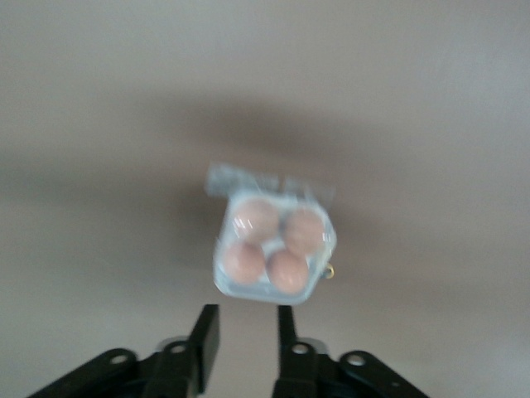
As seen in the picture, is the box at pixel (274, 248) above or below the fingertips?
In the picture, the box at pixel (274, 248) is above the fingertips.
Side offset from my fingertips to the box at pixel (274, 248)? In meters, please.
From here, 0.017 meters to the right.
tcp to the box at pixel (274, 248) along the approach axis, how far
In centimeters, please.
About 15.9 centimeters along the axis.
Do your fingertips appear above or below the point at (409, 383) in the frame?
In the frame, the fingertips are above the point at (409, 383).
